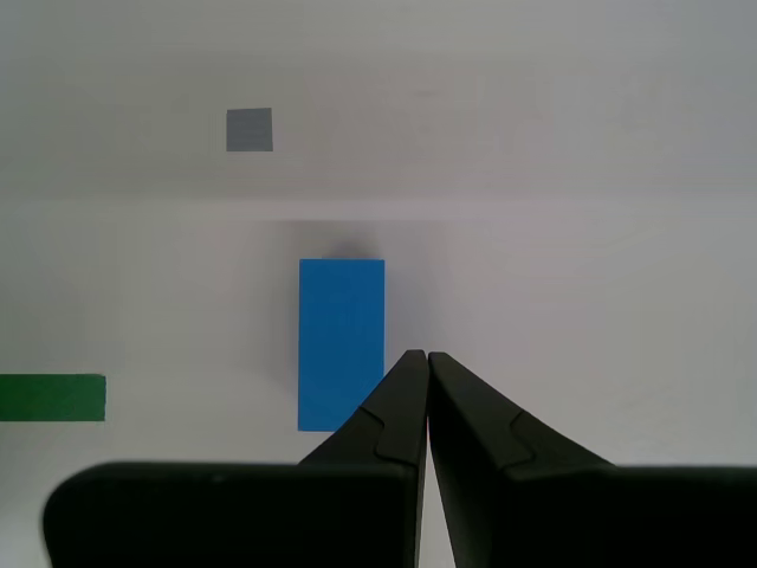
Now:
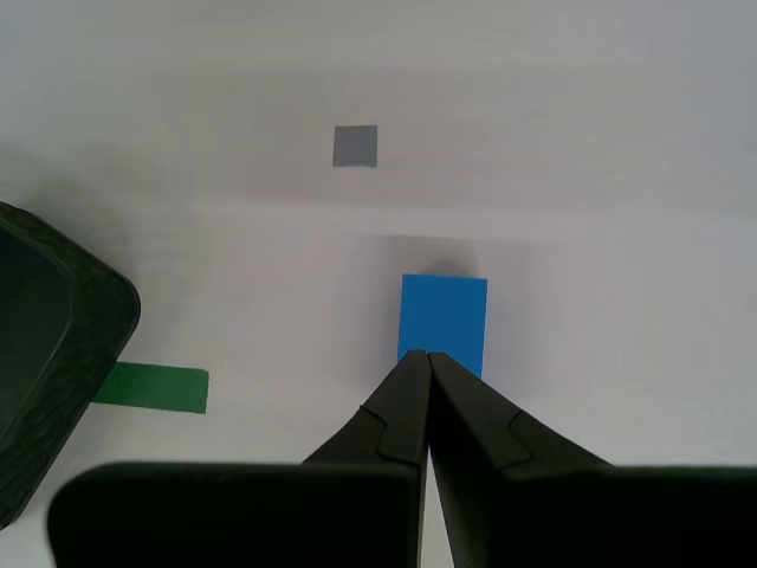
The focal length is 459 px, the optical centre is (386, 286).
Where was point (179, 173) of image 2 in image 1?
[54, 163]
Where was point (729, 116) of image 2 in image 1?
[605, 98]
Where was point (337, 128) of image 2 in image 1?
[229, 111]
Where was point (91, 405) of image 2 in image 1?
out of view
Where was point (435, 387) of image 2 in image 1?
on the gripper
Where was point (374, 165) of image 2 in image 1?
[270, 149]
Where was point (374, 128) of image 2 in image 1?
[268, 111]
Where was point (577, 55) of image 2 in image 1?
[467, 37]
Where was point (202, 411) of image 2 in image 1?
[101, 418]
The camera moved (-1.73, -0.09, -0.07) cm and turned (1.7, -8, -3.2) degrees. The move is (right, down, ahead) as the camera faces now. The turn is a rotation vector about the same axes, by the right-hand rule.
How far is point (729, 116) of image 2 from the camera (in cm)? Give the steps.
Same point in image 1: (605, 98)
Lens distortion: small
Without the rotation = (605, 98) rotated by (-1.7, 8, 3.2) degrees = (698, 114)
Shift in x = 698 − 729 = -31 px
Pixels from centre = 698 − 386 = 312 px
Depth = (focal length × move right − pixels from centre × move ahead) ÷ shift = (459 × (-1.73) − 312 × (-0.07)) ÷ (-31) = (-794.07 − (-21.84)) ÷ (-31) = -772.23 ÷ (-31) = 24.9 cm
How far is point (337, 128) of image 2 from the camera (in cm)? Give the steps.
Same point in image 1: (229, 111)
Lens distortion: small
Without the rotation = (229, 111) rotated by (-1.7, 8, 3.2) degrees = (308, 126)
Shift in x = 308 − 337 = -29 px
Pixels from centre = 308 − 386 = -78 px
Depth = (focal length × move right − pixels from centre × move ahead) ÷ shift = (459 × (-1.73) − (-78) × (-0.07)) ÷ (-29) = (-794.07 − 5.46) ÷ (-29) = -799.53 ÷ (-29) = 27.6 cm
